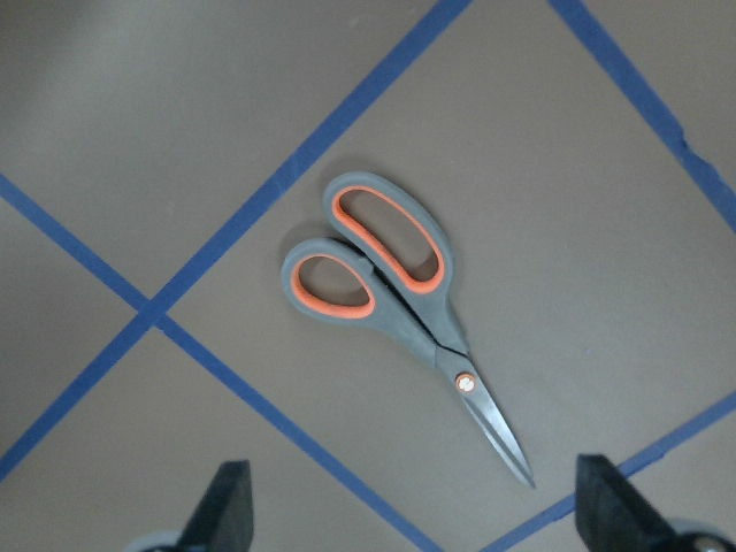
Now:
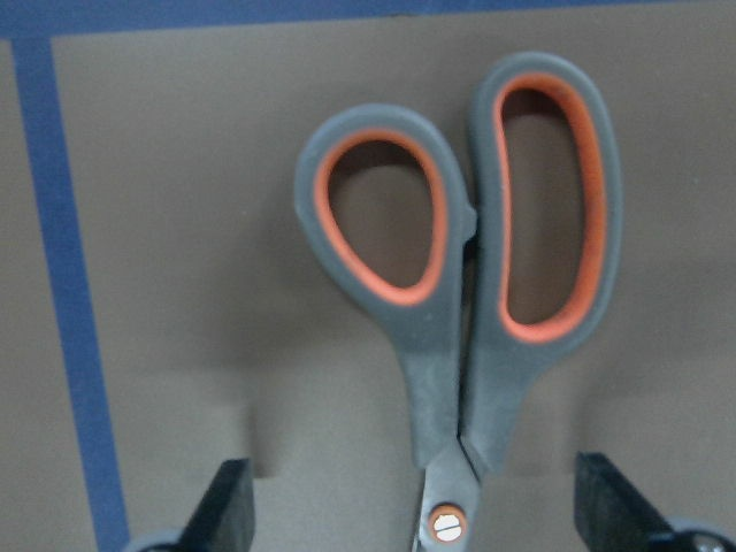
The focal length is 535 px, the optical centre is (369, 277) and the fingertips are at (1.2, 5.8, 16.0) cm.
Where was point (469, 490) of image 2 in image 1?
[463, 362]
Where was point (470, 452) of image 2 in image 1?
[451, 346]
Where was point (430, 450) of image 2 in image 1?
[432, 358]
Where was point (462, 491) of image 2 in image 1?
[460, 364]
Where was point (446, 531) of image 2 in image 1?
[467, 385]
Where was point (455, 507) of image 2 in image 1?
[463, 373]
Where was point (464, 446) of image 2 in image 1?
[445, 346]
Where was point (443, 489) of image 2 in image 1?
[452, 369]
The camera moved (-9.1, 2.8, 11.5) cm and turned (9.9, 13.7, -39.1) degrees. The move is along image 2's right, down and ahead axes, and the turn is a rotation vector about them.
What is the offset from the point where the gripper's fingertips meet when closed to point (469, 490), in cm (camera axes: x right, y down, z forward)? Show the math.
Same point in image 1: (463, 362)
Lens distortion: small
With the camera's turn undone = (463, 362) rotated by (-9.9, -13.7, 39.1) degrees = (235, 454)
Shift in x = 235 - 469 = -234 px
Pixels from centre = 235 - 369 = -134 px
Depth = (focal length * move right - pixels from centre * move ahead) / shift = (535 * (-9.1) - (-134) * 11.5) / (-234) = (-4868.5 - (-1541)) / (-234) = -3327.5 / (-234) = 14.2 cm
Right of the camera = (x - centre x) * depth / focal length = (469 - 369) * 14.2 / 535 = 2.7 cm
Down from the camera = (y - centre y) * depth / focal length = (490 - 277) * 14.2 / 535 = 5.7 cm
Offset = (right, down, depth) - fingertips = (2.7, 5.7, 14.2) - (1.2, 5.8, 16.0) = (1.5, -0.1, -1.8) cm
Between the fingers? yes
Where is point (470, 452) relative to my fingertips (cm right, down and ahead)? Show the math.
Same point in image 1: (451, 346)
Lens distortion: small
With the camera's turn undone = (451, 346) rotated by (-9.9, -13.7, 39.1) degrees = (236, 432)
Shift in x = 236 - 470 = -234 px
Pixels from centre = 236 - 369 = -133 px
Depth = (focal length * move right - pixels from centre * move ahead) / shift = (535 * (-9.1) - (-133) * 11.5) / (-234) = (-4868.5 - (-1529.5)) / (-234) = -3339 / (-234) = 14.3 cm
Right of the camera = (x - centre x) * depth / focal length = (470 - 369) * 14.3 / 535 = 2.7 cm
Down from the camera = (y - centre y) * depth / focal length = (452 - 277) * 14.3 / 535 = 4.7 cm
Offset = (right, down, depth) - fingertips = (2.7, 4.7, 14.3) - (1.2, 5.8, 16.0) = (1.5, -1.1, -1.7) cm
Between the fingers? maybe
